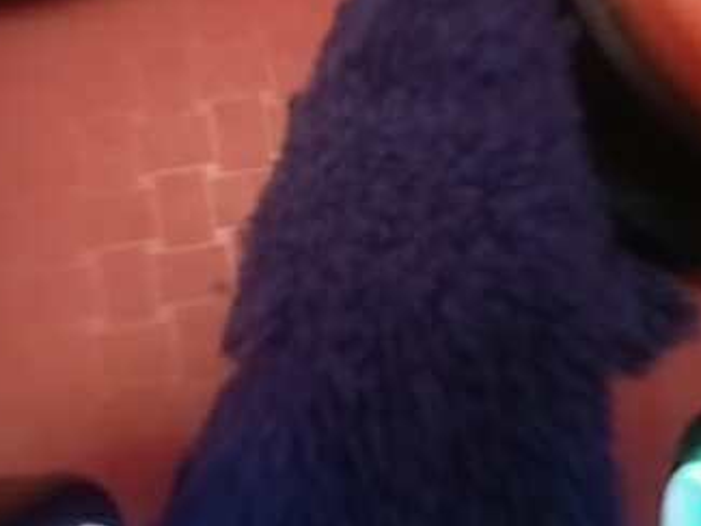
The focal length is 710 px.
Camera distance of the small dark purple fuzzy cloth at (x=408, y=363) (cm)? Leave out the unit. 6.9
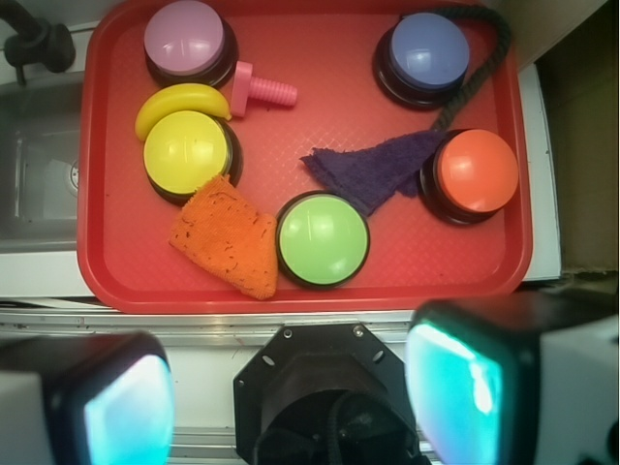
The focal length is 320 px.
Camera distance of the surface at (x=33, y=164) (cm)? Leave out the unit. 29.1
